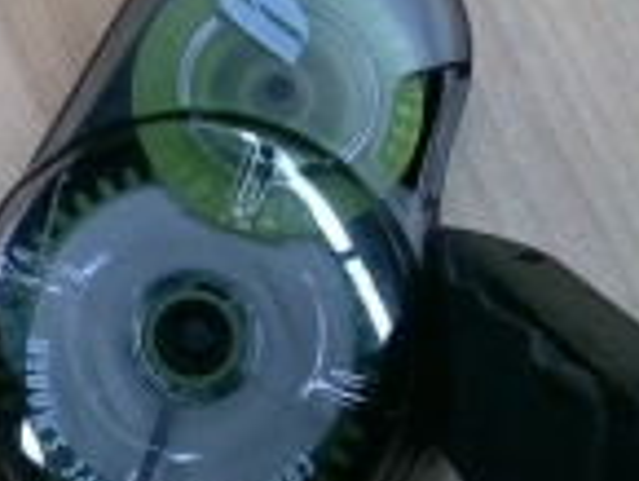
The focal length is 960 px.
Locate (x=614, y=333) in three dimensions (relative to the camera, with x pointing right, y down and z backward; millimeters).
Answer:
(22, 7, -78)

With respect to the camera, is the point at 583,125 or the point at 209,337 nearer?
the point at 209,337

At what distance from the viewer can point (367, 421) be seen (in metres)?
0.09

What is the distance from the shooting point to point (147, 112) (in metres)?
0.09

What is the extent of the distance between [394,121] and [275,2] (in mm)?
16

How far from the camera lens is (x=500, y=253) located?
9.0 centimetres

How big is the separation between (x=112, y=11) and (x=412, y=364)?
2.25 inches

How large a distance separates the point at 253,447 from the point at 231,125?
28 mm

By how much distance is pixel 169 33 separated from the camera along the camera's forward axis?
0.09m

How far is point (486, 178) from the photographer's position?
0.12 meters

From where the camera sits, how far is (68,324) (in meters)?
0.08

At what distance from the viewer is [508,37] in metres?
0.12

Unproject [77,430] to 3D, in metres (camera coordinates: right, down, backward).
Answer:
(-0.021, 0.016, -0.081)

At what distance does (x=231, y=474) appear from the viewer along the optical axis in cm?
8.2

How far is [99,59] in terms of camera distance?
0.294 feet

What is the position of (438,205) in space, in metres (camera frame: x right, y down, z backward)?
(0.012, -0.004, -0.106)

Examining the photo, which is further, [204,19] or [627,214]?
[627,214]

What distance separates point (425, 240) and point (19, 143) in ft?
0.16

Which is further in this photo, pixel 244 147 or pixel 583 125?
pixel 583 125
